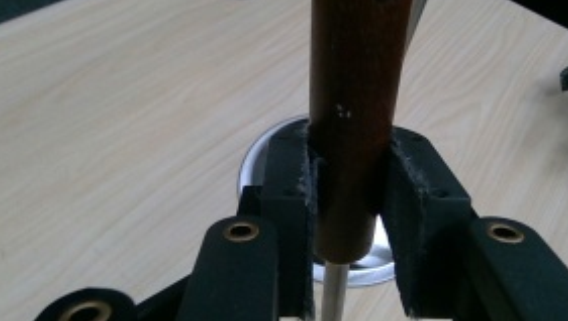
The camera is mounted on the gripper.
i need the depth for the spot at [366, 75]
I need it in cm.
8.0 centimeters.
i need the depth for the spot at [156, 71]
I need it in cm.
37.9 centimeters.
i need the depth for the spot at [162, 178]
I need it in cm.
31.5 centimeters.
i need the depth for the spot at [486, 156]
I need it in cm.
36.7 centimeters.
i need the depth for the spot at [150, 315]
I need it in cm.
6.5 centimeters.
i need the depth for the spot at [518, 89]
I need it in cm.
42.6 centimeters.
